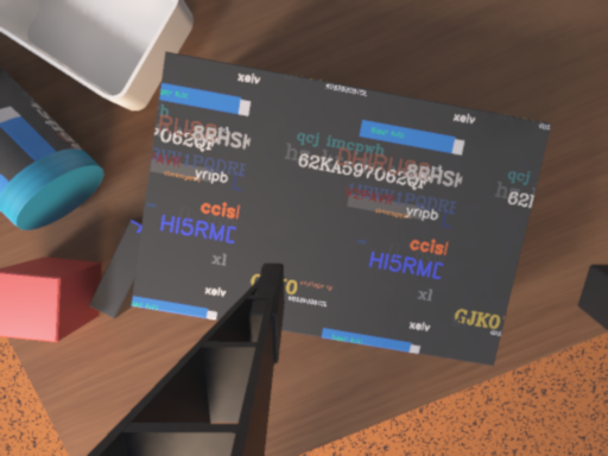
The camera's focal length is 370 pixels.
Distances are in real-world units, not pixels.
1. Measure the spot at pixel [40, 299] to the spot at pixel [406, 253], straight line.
22.9 cm
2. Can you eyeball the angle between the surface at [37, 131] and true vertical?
31 degrees
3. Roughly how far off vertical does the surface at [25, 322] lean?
90 degrees
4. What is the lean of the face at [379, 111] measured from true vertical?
90 degrees
